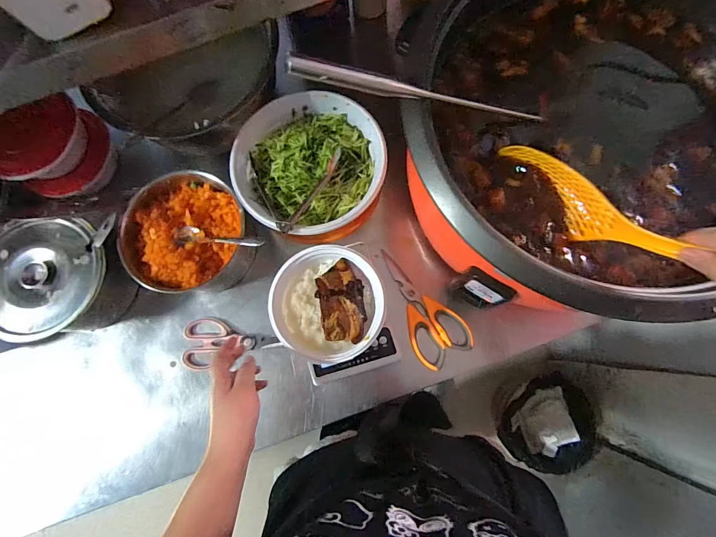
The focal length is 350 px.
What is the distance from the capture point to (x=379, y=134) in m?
0.562

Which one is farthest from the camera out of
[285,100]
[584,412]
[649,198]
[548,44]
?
[584,412]

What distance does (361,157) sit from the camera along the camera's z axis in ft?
1.944

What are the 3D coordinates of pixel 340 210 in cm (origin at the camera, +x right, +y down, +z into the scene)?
(-2.8, -9.3, 56.7)

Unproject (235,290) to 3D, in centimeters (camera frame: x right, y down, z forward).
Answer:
(-22.3, 3.9, 64.1)

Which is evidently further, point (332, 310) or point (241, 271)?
point (241, 271)

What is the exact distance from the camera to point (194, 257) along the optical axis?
0.557 m

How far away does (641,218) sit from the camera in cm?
43.4

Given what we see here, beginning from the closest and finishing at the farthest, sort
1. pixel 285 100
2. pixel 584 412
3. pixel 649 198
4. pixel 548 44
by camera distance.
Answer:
pixel 649 198 < pixel 548 44 < pixel 285 100 < pixel 584 412

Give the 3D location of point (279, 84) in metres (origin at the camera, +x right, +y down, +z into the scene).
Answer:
(-0.131, -0.305, 0.586)

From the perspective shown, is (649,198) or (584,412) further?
(584,412)

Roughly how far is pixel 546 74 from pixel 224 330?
0.624 metres

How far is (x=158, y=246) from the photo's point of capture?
0.554 m

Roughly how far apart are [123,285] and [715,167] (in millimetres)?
877

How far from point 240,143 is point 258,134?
0.121 feet

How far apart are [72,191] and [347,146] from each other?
0.471 metres

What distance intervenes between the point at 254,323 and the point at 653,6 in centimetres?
77.1

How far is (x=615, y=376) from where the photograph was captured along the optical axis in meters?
1.062

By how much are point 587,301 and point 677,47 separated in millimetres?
436

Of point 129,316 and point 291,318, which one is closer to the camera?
point 291,318

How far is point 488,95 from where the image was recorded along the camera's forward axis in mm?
479

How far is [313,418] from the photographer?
23.13 inches

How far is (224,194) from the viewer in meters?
0.580
